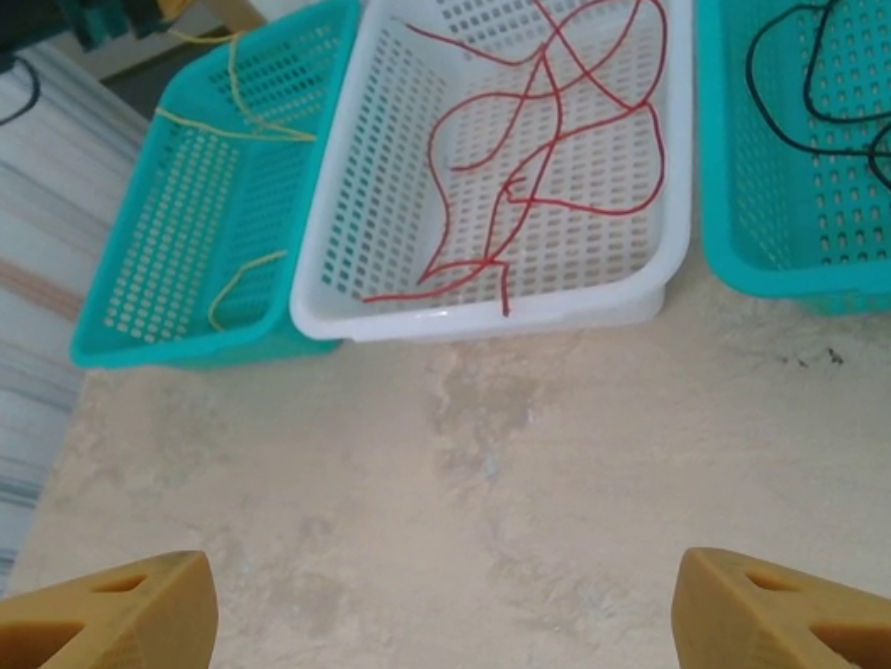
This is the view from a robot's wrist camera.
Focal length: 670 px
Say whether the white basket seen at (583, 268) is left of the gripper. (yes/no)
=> no
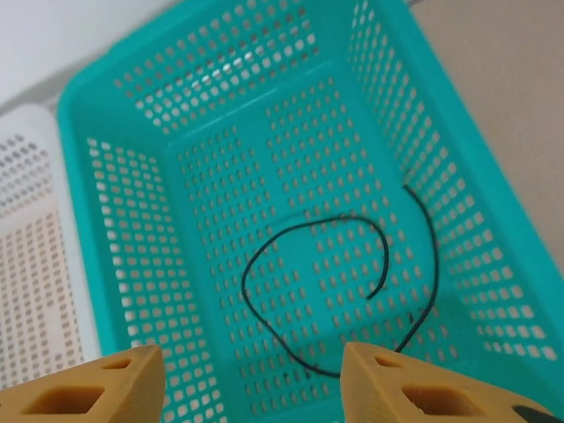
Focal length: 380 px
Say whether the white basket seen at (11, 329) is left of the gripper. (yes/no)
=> yes
